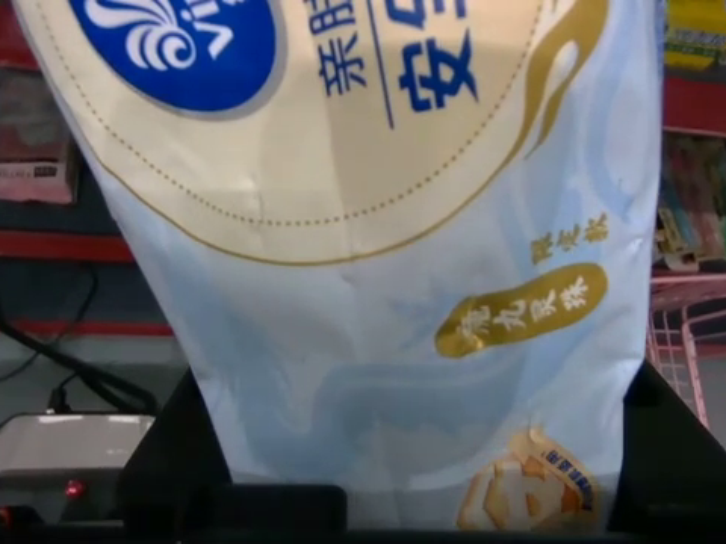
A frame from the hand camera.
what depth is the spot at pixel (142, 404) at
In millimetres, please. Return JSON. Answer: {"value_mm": 1081}
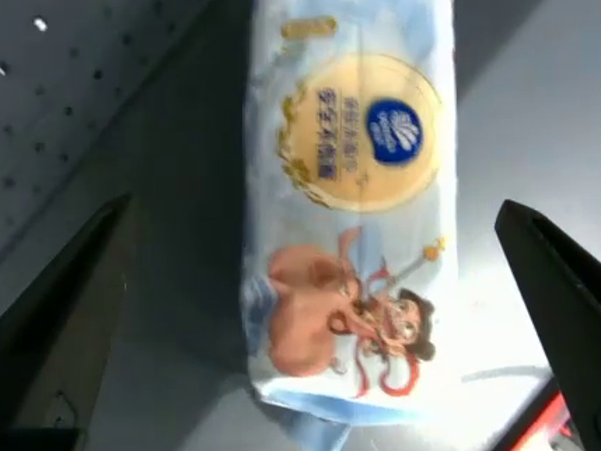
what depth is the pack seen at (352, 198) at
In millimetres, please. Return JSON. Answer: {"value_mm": 161}
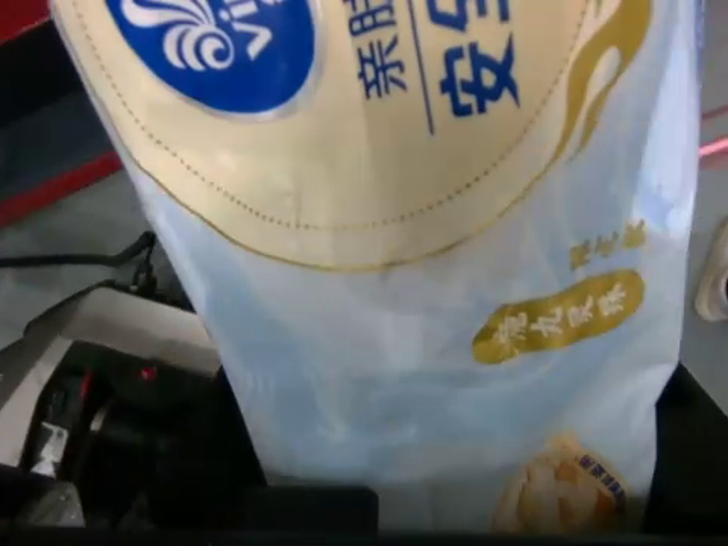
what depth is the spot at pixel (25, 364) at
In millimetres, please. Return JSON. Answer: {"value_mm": 868}
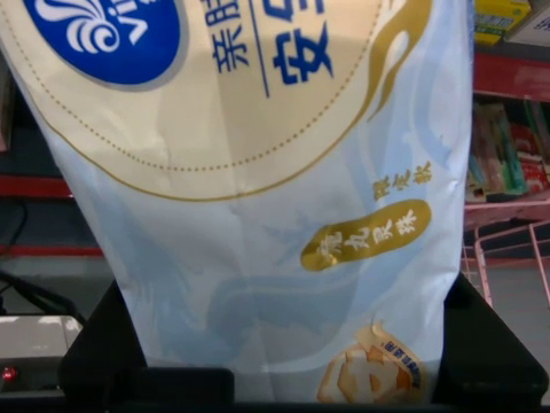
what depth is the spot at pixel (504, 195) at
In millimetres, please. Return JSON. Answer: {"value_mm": 853}
